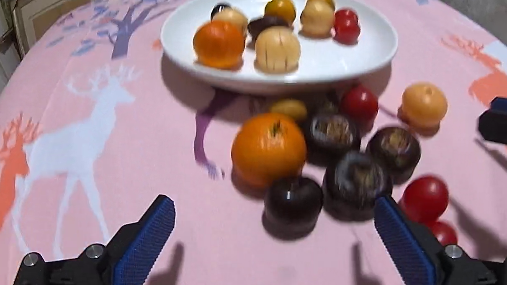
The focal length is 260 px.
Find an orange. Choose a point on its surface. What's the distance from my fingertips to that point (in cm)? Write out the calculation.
Where the fingertips would meet: at (273, 195), depth ≈ 13.1 cm
Orange: at (269, 145), depth ≈ 14.3 cm
Forward = object depth - fingertip depth = 14.3 - 13.1 = 1.2 cm
Right of the fingertips ≈ -0.2 cm
Down from the fingertips ≈ -2.5 cm
Straight-line distance = √(forward² + right² + down²) = √(1.2² + (-0.2)² + (-2.5)²) = 2.8 cm
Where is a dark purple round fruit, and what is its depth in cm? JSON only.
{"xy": [357, 180], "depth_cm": 14.3}
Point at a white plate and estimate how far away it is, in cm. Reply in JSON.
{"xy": [327, 62], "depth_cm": 24.5}
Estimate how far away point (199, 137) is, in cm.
19.1
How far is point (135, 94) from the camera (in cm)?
22.6
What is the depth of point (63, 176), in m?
0.156
